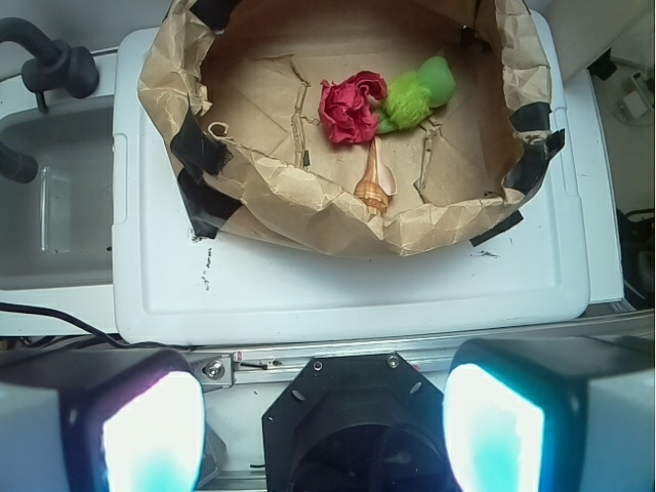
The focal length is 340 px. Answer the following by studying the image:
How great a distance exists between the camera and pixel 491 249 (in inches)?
10.86

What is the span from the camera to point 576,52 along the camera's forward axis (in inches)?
10.33

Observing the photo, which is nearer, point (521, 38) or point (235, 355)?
point (521, 38)

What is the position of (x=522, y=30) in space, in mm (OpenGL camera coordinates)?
(129, 135, -192)

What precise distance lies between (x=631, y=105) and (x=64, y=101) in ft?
1.776

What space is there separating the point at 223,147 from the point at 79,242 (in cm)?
21.4

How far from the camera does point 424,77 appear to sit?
26.0cm

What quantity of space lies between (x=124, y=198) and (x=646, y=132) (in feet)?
1.581

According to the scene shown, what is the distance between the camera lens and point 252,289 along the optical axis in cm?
28.5

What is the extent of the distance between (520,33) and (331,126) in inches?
5.43

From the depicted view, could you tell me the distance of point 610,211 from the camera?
27.2 cm

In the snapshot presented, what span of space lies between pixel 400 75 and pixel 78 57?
292 millimetres

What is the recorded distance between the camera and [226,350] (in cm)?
28.3

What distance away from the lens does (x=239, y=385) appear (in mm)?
279

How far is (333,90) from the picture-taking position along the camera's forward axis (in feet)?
0.844

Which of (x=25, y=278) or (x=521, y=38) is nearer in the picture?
(x=521, y=38)

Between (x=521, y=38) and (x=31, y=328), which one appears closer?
(x=521, y=38)

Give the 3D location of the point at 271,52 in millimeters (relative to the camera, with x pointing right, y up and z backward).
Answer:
(-36, 176, -294)

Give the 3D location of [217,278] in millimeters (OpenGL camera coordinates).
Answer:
(-80, -24, -287)

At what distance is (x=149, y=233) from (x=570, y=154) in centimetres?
37.4

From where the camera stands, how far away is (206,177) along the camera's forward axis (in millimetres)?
191
